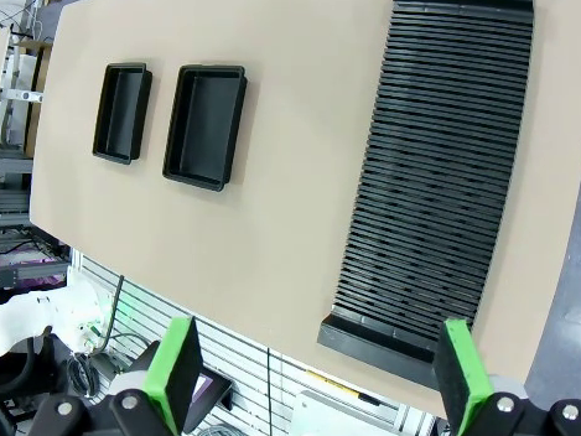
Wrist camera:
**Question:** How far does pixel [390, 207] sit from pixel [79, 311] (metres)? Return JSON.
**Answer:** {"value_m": 0.909}

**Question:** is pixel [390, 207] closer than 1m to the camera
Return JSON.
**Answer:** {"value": true}

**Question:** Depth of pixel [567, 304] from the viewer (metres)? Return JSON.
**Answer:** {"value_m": 1.144}

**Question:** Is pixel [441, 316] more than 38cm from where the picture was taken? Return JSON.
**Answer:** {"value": true}

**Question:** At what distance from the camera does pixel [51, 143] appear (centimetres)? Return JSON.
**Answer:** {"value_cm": 101.0}

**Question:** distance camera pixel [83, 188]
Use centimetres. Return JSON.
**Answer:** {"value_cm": 92.0}

